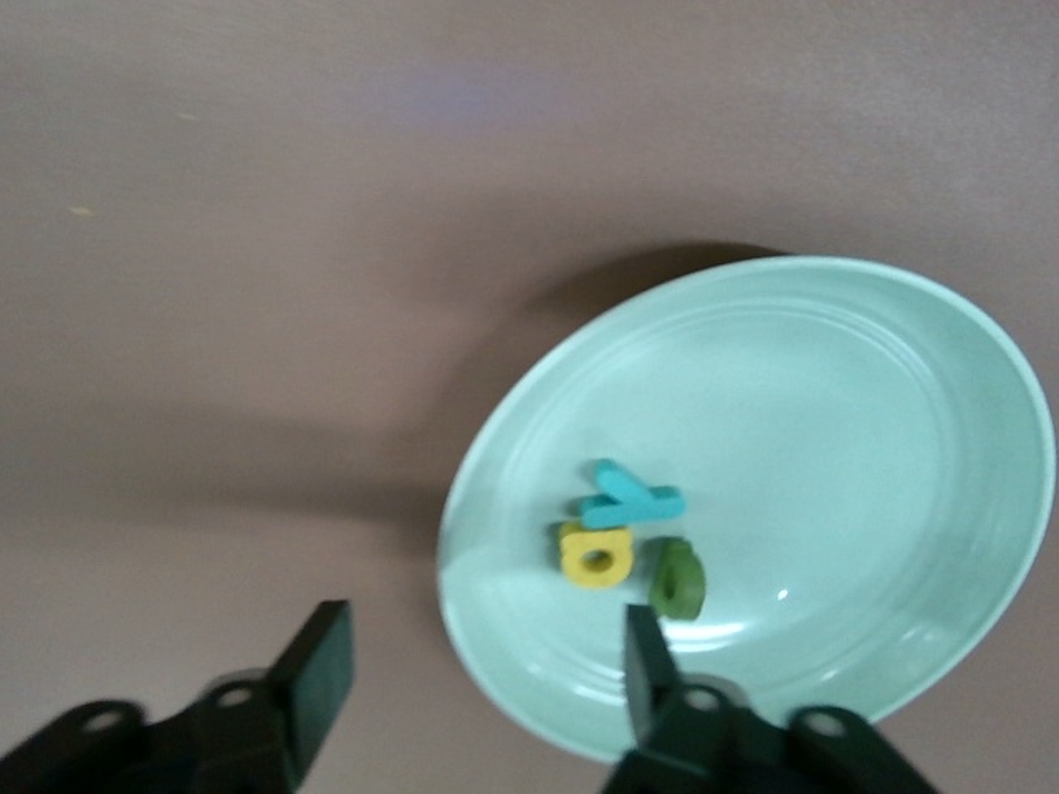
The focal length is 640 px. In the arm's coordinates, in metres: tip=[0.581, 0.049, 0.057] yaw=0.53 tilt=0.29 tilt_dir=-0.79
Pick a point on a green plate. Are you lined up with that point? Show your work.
Green plate: pixel (848, 422)
Spot straight below the gripper: (487, 530)
Gap right in the picture ≈ 0.122 m
Gap up in the picture ≈ 0.028 m
Picture right, in the arm's axes = (cos(yaw), sin(yaw)) = (cos(0.53), sin(0.53)) = (0.863, 0.506)
Picture up, in the arm's axes = (-sin(yaw), cos(yaw)) = (-0.506, 0.863)
Move = gap right × picture right + gap up × picture up = 0.122 × (0.863, 0.506) + 0.028 × (-0.506, 0.863) = (0.091, 0.086) m
New position = tip + move = (0.581, 0.049) + (0.091, 0.086) = (0.672, 0.135) m
Length of the move = √(0.091² + 0.086²) = 0.125 m
Lined up (within 0.02 m)? 0.125 ≥ 0.02, so no
